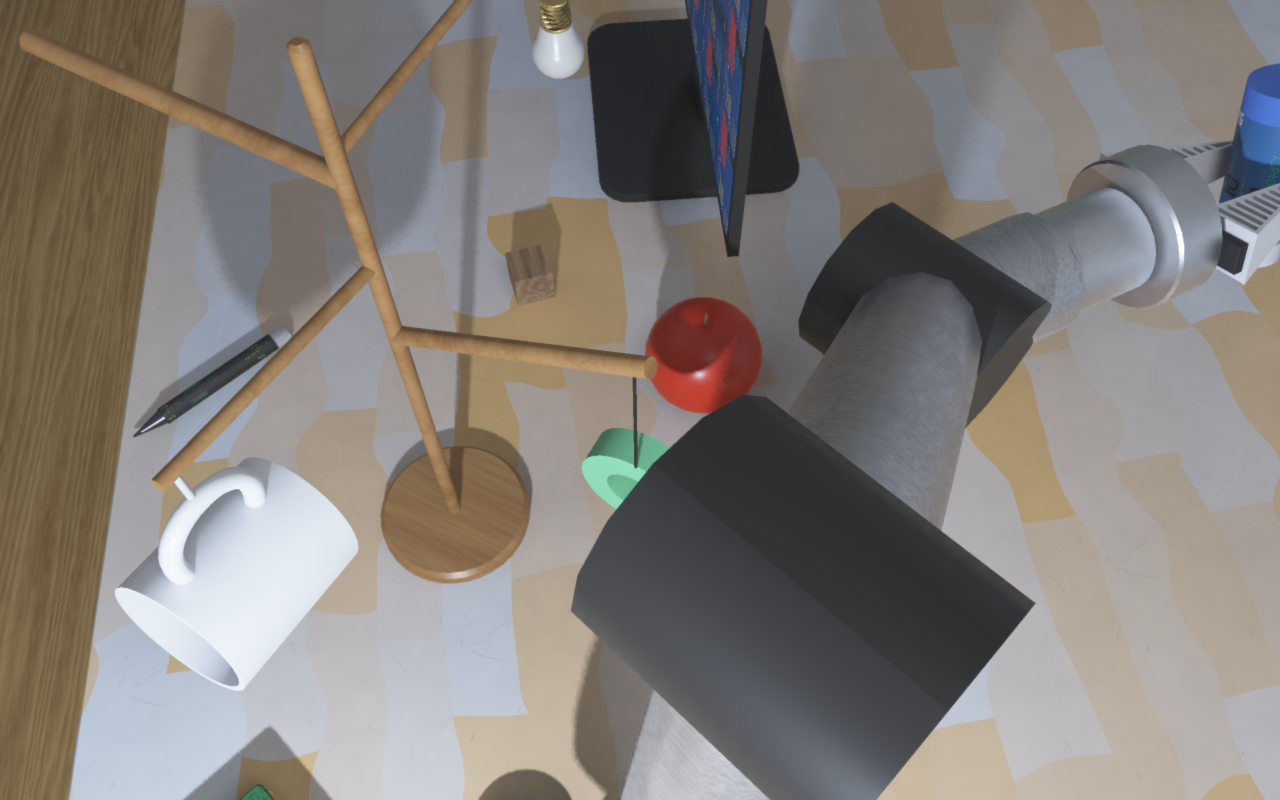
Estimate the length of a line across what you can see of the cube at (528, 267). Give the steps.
Physical size ≈ 4.1 cm
Edge pixels: (524, 248), (537, 300)
Size in the image = √((537 - 524)² + (300 - 248)²) = 54 px
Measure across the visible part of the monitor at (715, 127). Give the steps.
Physical size ≈ 17.0 cm
Edge pixels: (595, 138), (789, 121)
Size in the image = √((789 - 595)² + (138 - 121)²) = 195 px
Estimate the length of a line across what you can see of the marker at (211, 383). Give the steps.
Physical size ≈ 13.2 cm
Edge pixels: (133, 436), (288, 331)
Size in the image = √((288 - 133)² + (436 - 331)²) = 187 px
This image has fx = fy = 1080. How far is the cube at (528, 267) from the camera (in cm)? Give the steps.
Distance from the camera = focal length · physical size / size in the image = 1080 · 4.1 / 54 = 82.0 cm
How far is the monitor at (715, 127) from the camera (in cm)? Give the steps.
Distance from the camera = focal length · physical size / size in the image = 1080 · 17.0 / 195 = 94.2 cm
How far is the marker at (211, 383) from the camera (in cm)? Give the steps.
Distance from the camera = focal length · physical size / size in the image = 1080 · 13.2 / 187 = 76.2 cm
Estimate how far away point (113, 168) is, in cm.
202.1
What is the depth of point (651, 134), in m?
0.93
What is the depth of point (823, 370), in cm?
39.0
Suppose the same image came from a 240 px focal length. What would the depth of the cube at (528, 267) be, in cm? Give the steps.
Distance from the camera = focal length · physical size / size in the image = 240 · 4.1 / 54 = 18.2 cm
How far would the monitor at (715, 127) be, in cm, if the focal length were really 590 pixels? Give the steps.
Distance from the camera = focal length · physical size / size in the image = 590 · 17.0 / 195 = 51.4 cm
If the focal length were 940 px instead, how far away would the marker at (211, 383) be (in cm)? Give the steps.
Distance from the camera = focal length · physical size / size in the image = 940 · 13.2 / 187 = 66.4 cm
